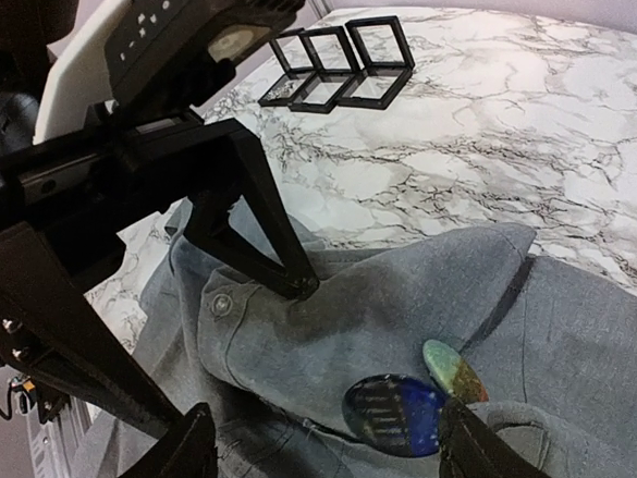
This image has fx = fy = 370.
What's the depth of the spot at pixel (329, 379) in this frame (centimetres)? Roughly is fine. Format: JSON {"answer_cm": 15}
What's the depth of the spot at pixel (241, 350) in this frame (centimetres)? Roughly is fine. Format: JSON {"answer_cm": 17}
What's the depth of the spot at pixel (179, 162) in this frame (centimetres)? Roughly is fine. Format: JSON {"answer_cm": 14}
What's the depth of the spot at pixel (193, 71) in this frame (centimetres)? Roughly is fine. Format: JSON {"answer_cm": 9}
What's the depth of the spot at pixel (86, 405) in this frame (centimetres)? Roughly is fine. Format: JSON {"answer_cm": 32}
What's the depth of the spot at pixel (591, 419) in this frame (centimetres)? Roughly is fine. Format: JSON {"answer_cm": 14}
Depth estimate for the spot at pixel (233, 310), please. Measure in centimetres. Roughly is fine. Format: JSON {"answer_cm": 18}
